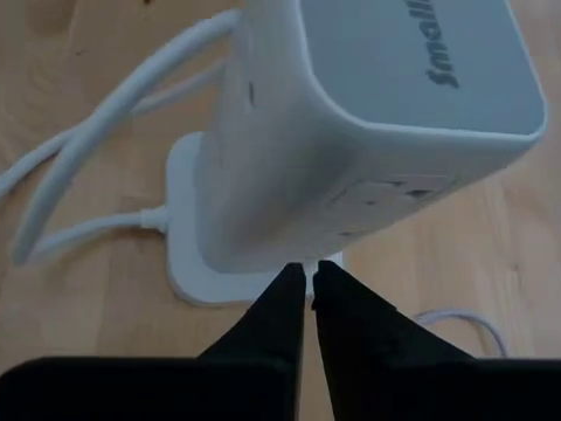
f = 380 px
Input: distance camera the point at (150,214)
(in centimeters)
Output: Looks like 19 cm.
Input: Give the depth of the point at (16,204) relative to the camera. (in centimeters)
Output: About 17 cm.
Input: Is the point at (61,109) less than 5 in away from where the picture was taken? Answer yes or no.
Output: No.
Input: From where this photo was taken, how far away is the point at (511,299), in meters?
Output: Around 0.25 m.
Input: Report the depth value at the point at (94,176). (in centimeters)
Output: 19 cm.
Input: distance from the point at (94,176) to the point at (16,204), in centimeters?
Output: Approximately 4 cm.
